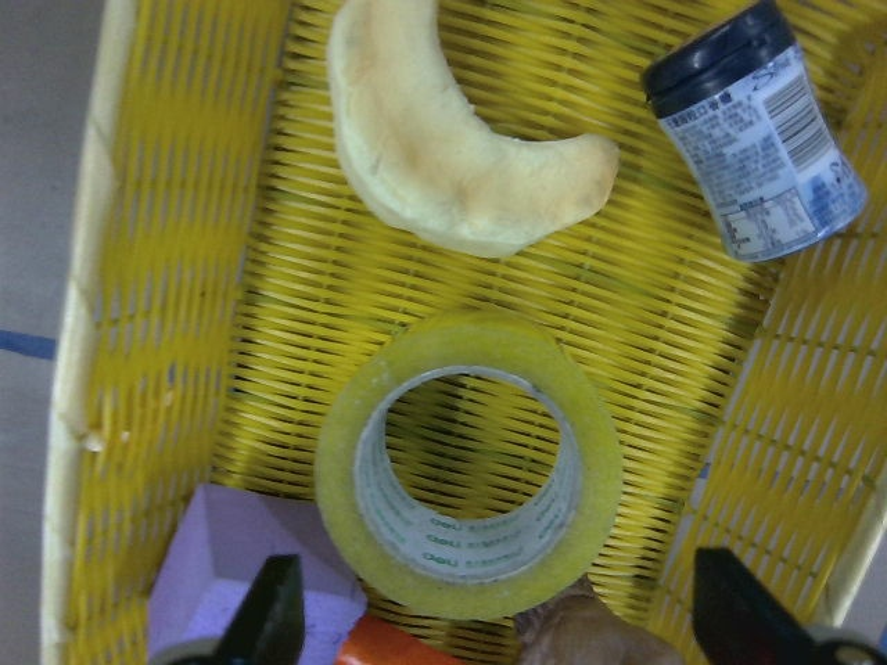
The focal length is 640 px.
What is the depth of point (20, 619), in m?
0.321
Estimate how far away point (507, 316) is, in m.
0.263
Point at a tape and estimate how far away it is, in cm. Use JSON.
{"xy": [448, 567], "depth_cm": 24.1}
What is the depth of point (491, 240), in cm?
22.3
